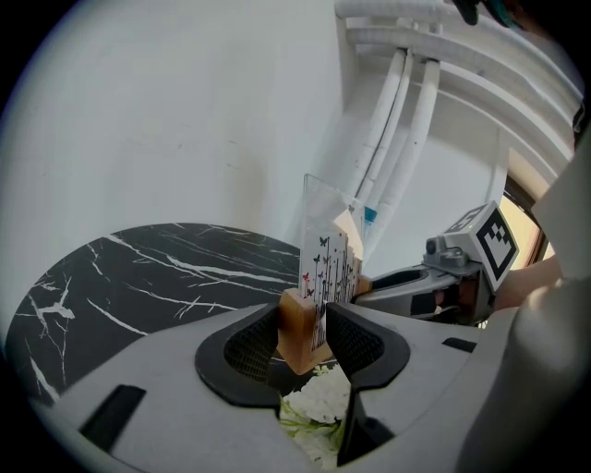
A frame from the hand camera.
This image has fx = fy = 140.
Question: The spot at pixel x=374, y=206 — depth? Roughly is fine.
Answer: 58 cm

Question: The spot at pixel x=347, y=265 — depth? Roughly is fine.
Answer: 12 cm

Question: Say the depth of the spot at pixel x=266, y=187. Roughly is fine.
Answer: 59 cm

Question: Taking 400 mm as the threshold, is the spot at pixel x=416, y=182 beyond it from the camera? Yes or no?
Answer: yes

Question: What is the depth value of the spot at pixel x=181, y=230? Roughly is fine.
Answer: 34 cm

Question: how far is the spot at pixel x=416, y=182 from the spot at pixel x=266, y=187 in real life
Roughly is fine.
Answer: 79 cm

